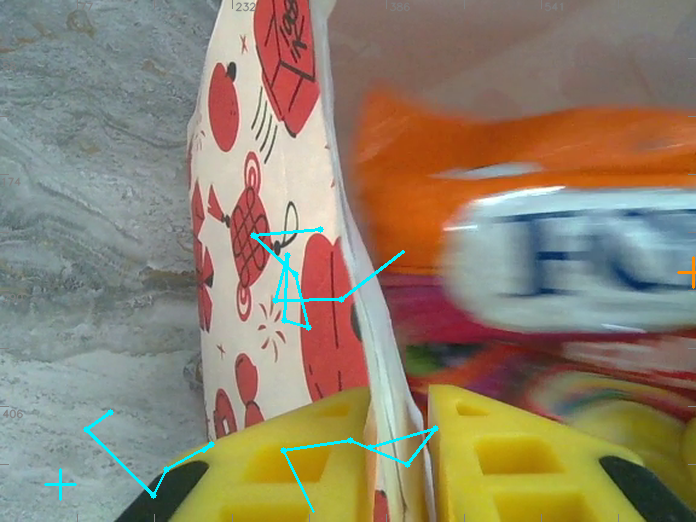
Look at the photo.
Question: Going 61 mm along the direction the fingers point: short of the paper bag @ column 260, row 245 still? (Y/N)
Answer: Y.

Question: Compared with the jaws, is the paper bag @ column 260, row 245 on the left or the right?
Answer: Left.

